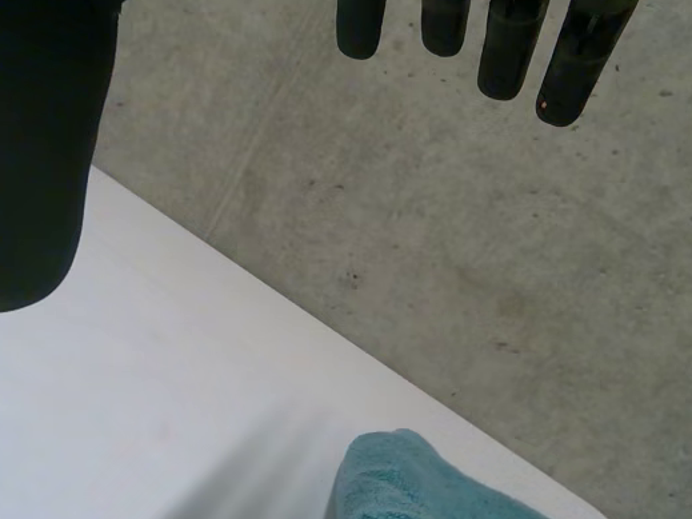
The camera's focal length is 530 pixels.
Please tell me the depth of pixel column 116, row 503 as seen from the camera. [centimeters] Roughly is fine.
30 cm
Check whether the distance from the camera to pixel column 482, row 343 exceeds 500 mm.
yes
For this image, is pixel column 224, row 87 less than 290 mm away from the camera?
no
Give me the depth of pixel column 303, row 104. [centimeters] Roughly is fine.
68 cm
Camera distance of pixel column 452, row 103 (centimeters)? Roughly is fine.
63 cm
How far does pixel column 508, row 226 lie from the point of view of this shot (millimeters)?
631 mm
